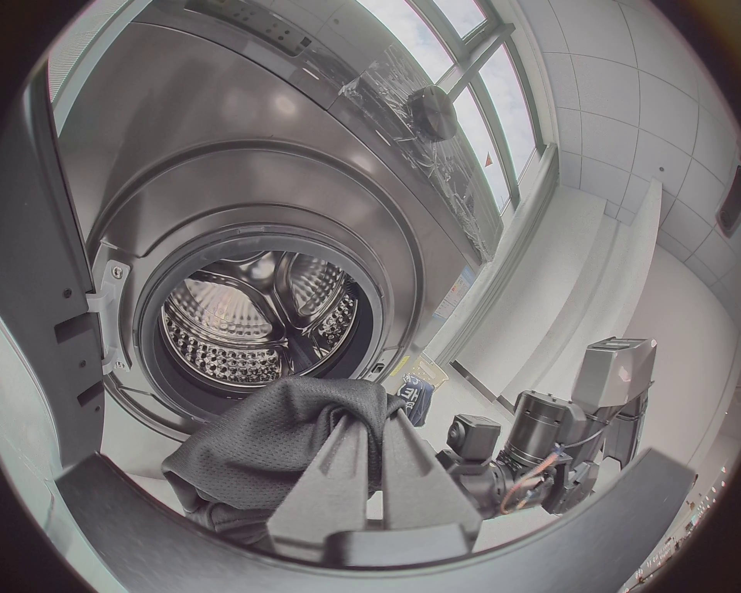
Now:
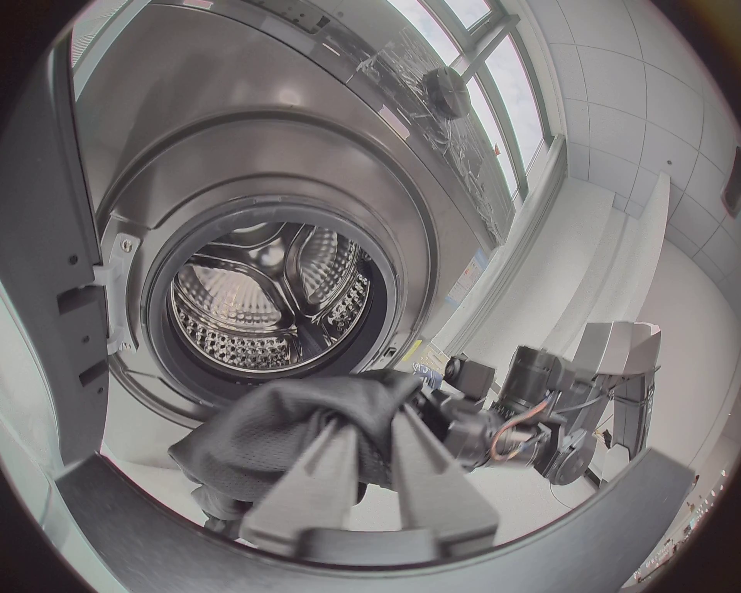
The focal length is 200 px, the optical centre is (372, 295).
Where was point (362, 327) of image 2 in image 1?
[351, 342]
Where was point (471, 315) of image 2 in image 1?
[463, 324]
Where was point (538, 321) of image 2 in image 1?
[530, 328]
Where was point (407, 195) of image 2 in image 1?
[391, 219]
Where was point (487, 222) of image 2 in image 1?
[474, 240]
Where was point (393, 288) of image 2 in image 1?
[378, 309]
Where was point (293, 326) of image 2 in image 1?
[284, 338]
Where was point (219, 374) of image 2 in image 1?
[209, 389]
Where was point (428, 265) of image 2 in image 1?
[413, 284]
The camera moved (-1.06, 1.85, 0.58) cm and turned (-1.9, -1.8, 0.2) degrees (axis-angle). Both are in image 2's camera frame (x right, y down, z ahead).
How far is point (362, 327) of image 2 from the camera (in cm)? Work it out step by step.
Match in image 1: (351, 342)
Lens distortion: small
Corrected for the turn = (351, 342) rotated by (1.9, 1.8, -0.2) degrees = (358, 335)
Shift in y = 335 - 327 = 8 px, too small to triangulate
Estimated depth ~ 35.5 cm
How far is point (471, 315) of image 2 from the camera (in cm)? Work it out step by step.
Match in image 1: (463, 324)
Lens distortion: small
Corrected for the turn = (463, 324) rotated by (1.9, 1.8, -0.2) degrees = (470, 317)
Shift in y = 317 - 315 = 2 px, too small to triangulate
Estimated depth ~ 177.5 cm
